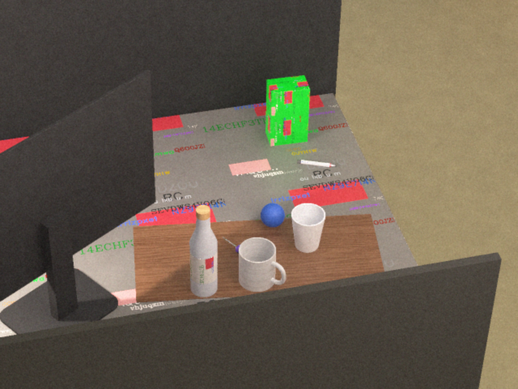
How far do you reckon the bottle at (203,255) is from the spot at pixel (349,116)? ~2.08 metres
Depth reading at the cup at (307,226)? ~3.13 metres
What's the depth of the mug at (258,265) in this frame? ~3.05 metres
how far between the spot at pixel (320,229) and the cup at (307,226) ~0.04 metres
How far off is the monitor at (72,204) from the spot at pixel (249,268)? ~0.42 metres
For this image, determine the depth of the monitor at (72,204). ~2.90 metres
The spot at pixel (349,116) vs the bottle at (203,255), which is nearer the lens? the bottle at (203,255)
distance camera the spot at pixel (184,221) ~3.28 metres
